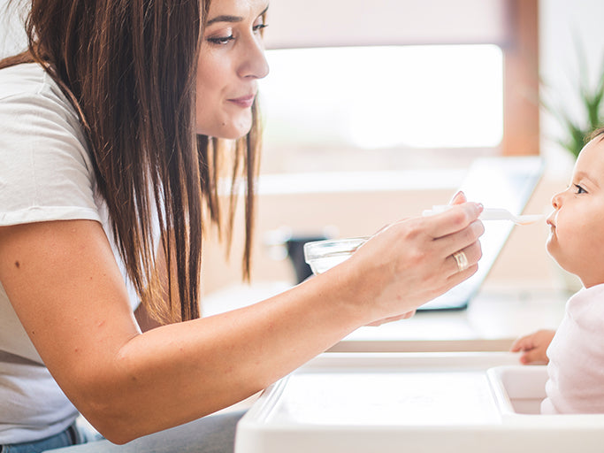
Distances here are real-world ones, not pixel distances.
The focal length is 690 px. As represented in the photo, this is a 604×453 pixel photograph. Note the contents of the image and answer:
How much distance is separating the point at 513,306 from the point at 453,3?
1194 millimetres

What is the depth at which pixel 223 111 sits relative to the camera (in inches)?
38.5

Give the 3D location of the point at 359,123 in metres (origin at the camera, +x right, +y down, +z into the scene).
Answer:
(0.21, -0.37, 2.50)

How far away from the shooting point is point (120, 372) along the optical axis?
0.66m

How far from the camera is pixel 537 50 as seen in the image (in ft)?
7.49

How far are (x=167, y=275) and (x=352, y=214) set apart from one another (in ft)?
4.41

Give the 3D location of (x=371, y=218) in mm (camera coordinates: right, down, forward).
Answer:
(221, -24, 2177)

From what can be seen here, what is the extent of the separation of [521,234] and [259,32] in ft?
4.07

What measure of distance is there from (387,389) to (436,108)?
71.0 inches

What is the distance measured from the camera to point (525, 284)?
1.91 m

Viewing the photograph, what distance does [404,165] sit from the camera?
2508 mm

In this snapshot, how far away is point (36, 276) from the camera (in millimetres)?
697

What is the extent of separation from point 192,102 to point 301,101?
1726 millimetres

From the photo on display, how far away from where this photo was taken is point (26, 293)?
2.31 feet

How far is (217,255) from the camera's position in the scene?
2.24 m

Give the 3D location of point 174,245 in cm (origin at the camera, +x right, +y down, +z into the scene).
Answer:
(-16, 2, 87)

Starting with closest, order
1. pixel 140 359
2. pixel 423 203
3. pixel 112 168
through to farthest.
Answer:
1. pixel 140 359
2. pixel 112 168
3. pixel 423 203

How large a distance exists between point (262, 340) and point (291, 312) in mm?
37

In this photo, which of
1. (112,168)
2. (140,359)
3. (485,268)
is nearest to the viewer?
(140,359)

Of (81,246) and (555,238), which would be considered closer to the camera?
(81,246)

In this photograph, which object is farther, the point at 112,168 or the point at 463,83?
the point at 463,83

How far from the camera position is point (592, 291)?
2.63 ft

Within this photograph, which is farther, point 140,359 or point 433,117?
point 433,117
